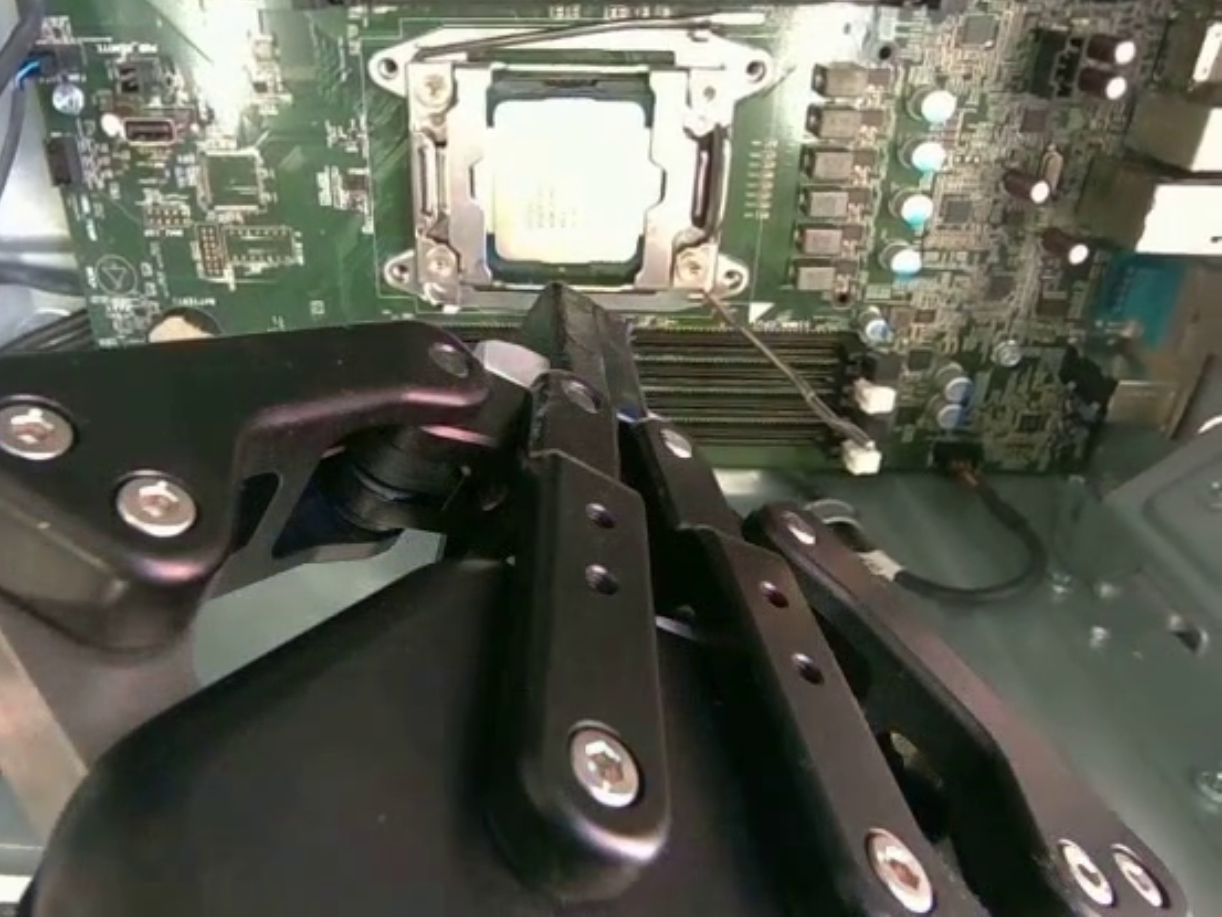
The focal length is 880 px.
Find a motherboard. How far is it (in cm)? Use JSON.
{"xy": [816, 93], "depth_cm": 22.6}
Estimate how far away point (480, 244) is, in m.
0.242
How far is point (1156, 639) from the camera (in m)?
0.198
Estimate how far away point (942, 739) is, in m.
0.095
